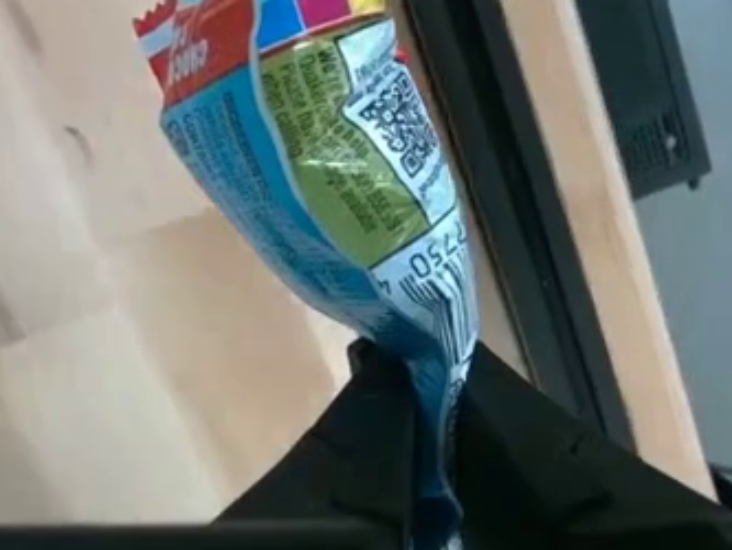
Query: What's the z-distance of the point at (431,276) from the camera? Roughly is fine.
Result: Approximately 9cm
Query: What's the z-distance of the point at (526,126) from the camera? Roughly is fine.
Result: Approximately 17cm
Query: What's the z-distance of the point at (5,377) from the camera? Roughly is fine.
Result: Approximately 20cm
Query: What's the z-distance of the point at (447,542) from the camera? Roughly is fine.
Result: Approximately 9cm
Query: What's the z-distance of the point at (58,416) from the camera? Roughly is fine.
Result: Approximately 21cm
